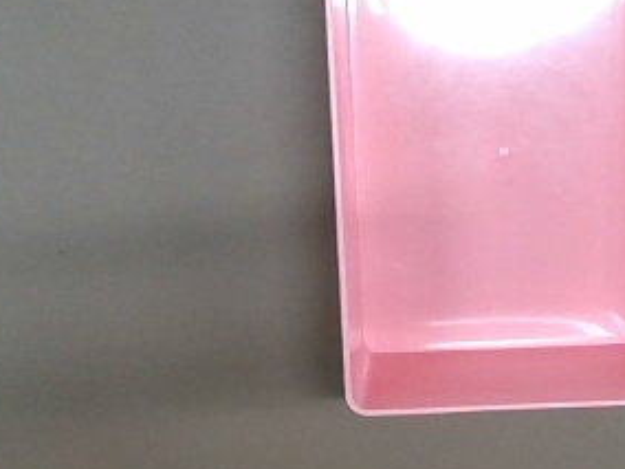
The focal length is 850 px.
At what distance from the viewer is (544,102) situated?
2.017ft

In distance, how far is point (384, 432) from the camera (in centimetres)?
67.2

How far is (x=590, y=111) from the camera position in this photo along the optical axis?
0.613m

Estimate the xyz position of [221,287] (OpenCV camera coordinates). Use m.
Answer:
(-0.069, 0.041, 0.660)

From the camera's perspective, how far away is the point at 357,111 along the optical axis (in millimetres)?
627

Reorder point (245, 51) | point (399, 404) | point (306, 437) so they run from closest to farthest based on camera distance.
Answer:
point (399, 404), point (245, 51), point (306, 437)

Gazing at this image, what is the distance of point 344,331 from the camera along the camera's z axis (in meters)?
0.564

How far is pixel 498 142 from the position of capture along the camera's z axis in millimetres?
623

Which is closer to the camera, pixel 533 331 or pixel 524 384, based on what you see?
pixel 524 384

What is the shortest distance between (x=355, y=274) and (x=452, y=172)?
4.09 inches

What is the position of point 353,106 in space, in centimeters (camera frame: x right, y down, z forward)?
(3.0, -9.3, 62.6)

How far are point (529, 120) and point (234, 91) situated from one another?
0.216 meters

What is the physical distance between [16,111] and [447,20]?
1.059ft

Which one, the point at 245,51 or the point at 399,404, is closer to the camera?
the point at 399,404

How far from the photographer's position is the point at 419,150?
629mm

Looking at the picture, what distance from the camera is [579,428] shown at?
0.659m

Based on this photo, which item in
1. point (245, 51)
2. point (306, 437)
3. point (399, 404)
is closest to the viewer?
point (399, 404)

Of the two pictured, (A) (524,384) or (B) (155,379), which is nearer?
(A) (524,384)

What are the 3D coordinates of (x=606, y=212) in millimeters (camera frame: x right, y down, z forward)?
(219, -16, 625)

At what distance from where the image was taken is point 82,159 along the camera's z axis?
2.131ft

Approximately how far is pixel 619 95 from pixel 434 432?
29.3cm

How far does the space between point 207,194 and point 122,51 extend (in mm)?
120

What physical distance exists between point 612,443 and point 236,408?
0.989ft
